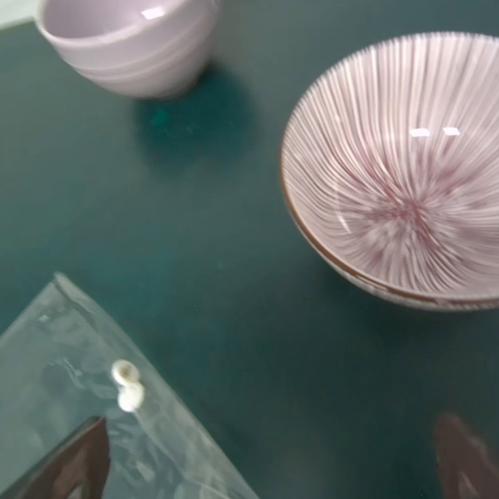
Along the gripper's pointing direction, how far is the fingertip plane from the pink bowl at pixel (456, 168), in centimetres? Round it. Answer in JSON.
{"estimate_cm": 10}

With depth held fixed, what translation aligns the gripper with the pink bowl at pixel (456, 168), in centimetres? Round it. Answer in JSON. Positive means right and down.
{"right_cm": 9, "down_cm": -5}

